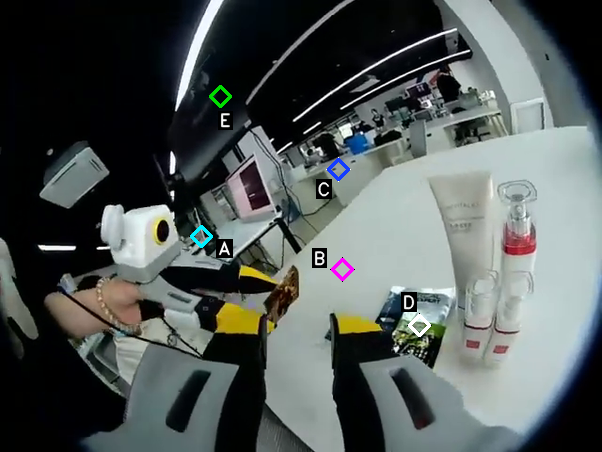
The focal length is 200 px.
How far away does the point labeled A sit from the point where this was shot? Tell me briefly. The camera is 1.350 meters from the point labeled A.
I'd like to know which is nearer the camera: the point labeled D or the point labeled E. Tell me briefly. That would be the point labeled D.
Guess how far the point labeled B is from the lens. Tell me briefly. Depth: 0.450 meters.
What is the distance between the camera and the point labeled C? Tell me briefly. Around 2.871 meters.
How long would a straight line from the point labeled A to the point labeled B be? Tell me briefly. Around 1.214 meters.
